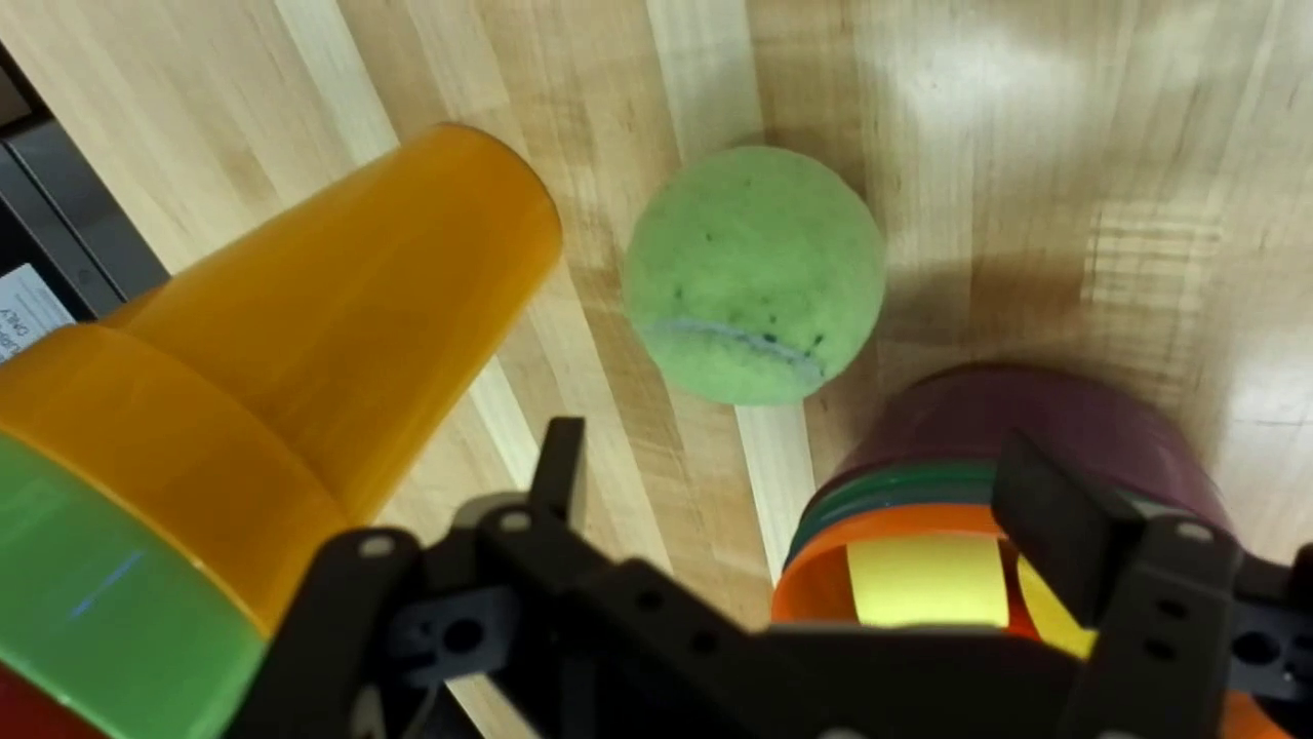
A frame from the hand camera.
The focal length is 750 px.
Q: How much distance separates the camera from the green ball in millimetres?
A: about 159 mm
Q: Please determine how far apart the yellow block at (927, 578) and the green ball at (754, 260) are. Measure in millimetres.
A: about 93 mm
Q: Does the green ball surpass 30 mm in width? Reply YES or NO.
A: YES
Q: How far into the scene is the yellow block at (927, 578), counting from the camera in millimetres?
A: about 188 mm
